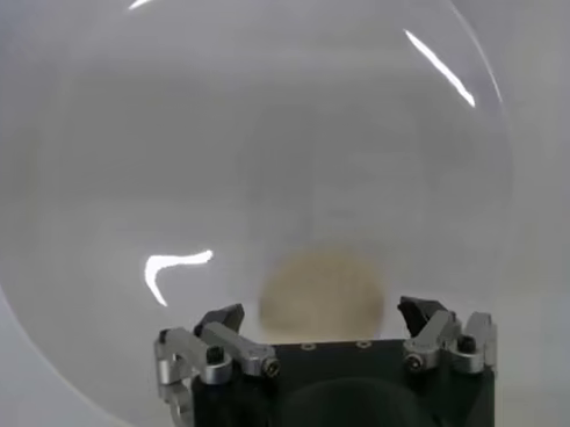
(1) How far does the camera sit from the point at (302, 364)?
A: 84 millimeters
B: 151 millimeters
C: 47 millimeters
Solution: B
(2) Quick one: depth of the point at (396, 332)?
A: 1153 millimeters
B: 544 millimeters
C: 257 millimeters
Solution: C
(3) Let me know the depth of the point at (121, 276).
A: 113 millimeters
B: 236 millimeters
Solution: B
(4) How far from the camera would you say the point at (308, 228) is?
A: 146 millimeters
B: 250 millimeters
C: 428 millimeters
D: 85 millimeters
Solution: B
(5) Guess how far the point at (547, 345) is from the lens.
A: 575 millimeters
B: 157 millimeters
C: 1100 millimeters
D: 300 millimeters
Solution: D
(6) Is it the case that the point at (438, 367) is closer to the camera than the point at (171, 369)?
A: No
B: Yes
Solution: B
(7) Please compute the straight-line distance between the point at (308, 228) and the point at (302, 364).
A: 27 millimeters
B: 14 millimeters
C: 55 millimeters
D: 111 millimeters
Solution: D
